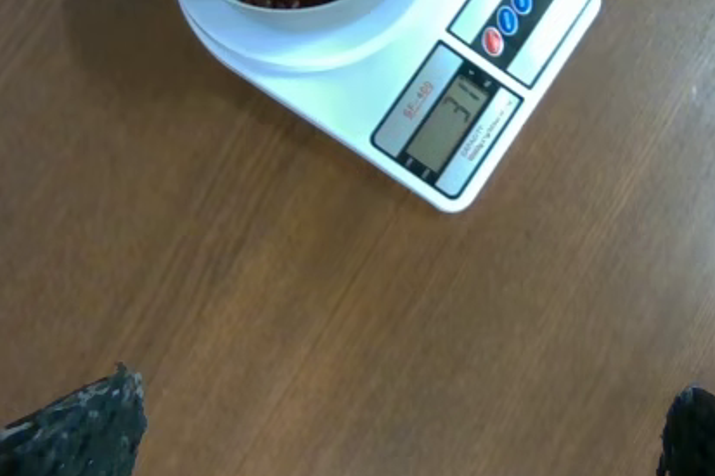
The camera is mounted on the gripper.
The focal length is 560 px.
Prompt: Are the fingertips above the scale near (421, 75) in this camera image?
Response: No.

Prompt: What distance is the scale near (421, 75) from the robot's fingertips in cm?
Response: Estimated at 22.8 cm.

